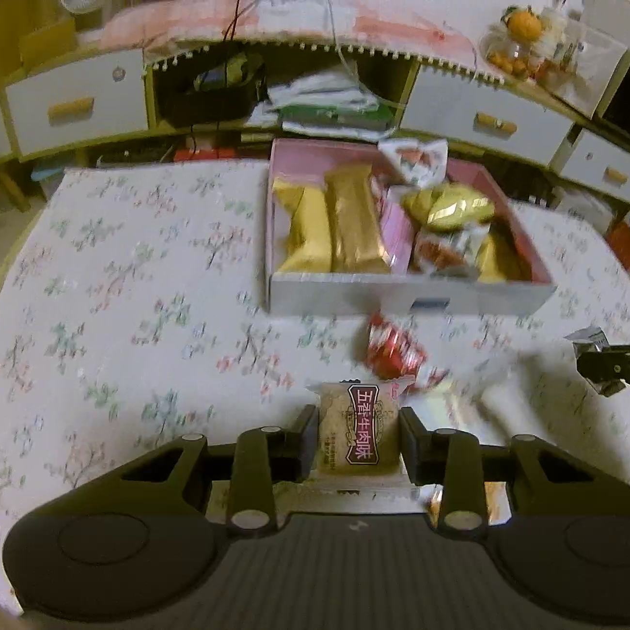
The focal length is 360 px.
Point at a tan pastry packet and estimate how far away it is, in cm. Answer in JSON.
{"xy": [358, 248], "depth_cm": 25.3}
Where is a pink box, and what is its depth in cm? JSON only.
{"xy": [296, 160], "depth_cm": 35.2}
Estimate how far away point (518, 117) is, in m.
0.70
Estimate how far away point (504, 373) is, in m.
0.28
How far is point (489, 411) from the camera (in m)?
0.26
